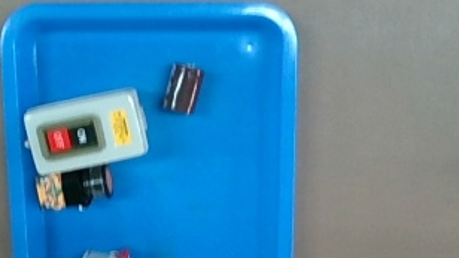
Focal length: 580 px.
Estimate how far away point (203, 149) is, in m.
0.558
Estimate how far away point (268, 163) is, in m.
0.552
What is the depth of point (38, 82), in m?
0.540
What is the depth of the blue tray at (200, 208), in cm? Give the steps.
Real size ≈ 26.1 cm
Edge pixels: (8, 179), (292, 177)
Apparent size = √((292 - 8)² + (179 - 177)²) = 284 px
Distance = focal length · real size / apparent size = 580 · 26.1 / 284 = 53.3 cm
